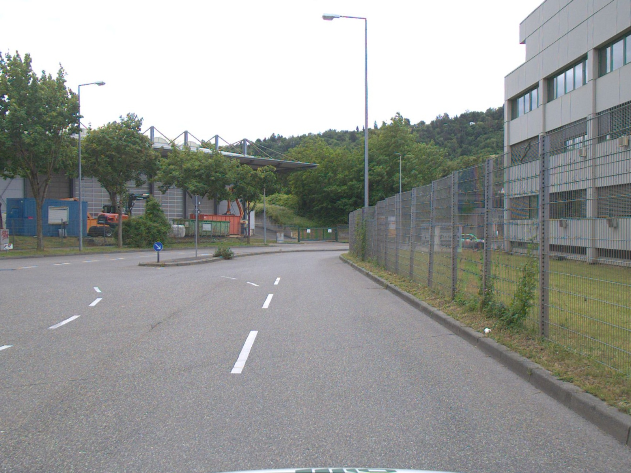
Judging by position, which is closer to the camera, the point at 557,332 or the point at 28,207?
the point at 557,332

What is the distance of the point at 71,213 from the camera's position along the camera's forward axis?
5446 cm

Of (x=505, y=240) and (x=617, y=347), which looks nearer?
(x=617, y=347)

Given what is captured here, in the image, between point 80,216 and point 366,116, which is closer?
point 366,116

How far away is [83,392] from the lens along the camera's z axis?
19.7ft

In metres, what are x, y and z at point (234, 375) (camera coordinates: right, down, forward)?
(-0.88, 1.44, 6.91)

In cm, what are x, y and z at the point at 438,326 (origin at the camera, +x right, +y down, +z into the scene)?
(202, 141, 1051)

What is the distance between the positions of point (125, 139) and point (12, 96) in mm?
11945

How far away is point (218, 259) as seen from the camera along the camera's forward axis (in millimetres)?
33637

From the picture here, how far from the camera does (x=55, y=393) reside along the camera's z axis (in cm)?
595

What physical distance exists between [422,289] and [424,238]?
191 centimetres

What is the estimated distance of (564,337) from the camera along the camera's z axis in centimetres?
818

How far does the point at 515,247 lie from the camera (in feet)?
30.4

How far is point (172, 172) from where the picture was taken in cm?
5711

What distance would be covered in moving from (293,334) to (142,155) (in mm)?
43988

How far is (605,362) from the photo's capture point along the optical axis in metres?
6.63

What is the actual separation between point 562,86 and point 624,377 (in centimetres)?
4190

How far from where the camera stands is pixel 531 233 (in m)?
8.61

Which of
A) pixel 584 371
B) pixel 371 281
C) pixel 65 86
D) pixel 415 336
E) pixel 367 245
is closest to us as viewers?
pixel 584 371

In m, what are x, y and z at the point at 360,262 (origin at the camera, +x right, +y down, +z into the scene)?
(1.98, 1.11, 28.23)

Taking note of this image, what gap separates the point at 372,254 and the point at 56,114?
21870 mm

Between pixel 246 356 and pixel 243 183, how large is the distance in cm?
5831

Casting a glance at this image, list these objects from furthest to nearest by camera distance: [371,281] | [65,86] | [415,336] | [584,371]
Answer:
[65,86], [371,281], [415,336], [584,371]
